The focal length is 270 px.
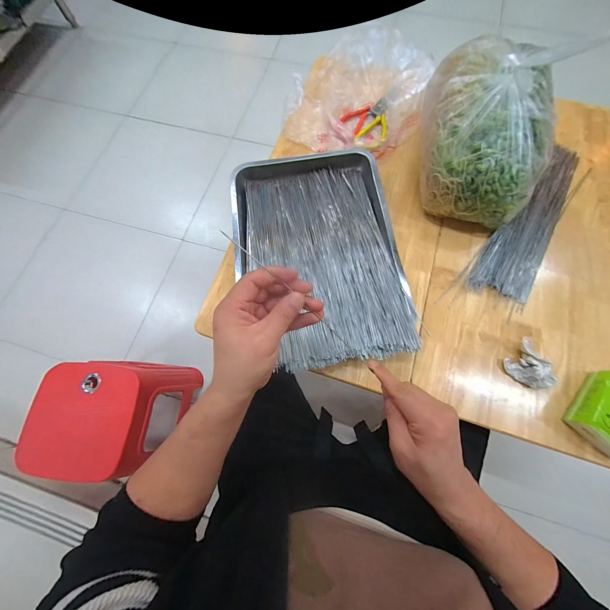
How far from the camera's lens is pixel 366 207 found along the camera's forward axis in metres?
0.511

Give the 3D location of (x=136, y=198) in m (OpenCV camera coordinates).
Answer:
(-0.732, -0.462, 1.167)

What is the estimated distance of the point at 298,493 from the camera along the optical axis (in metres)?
0.458

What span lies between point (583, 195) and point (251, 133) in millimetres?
1305

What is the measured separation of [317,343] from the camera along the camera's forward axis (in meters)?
0.413

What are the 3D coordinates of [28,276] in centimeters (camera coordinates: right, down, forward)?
(-113.2, -11.6, 110.0)

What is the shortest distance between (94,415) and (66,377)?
11.6cm

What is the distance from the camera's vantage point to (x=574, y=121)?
599 mm

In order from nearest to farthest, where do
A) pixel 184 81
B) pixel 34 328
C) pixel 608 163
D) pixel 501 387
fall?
pixel 501 387 < pixel 608 163 < pixel 34 328 < pixel 184 81

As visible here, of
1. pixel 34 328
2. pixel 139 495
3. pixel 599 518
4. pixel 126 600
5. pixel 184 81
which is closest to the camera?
pixel 126 600

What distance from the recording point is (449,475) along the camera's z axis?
0.262m

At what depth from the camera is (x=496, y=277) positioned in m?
0.476

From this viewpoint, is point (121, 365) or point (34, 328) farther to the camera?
point (34, 328)

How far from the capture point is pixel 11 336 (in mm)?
1081

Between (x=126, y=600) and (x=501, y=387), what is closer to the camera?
(x=126, y=600)

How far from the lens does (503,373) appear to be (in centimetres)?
43.3

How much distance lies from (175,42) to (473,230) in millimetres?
1870

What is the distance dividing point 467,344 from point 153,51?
203.7 cm

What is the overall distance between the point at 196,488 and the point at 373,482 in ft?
1.074

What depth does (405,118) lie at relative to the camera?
587 millimetres

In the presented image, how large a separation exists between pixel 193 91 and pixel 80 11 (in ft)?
2.588

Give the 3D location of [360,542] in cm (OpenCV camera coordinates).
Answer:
(5.3, 22.7, 25.7)

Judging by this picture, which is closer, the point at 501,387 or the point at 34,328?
the point at 501,387
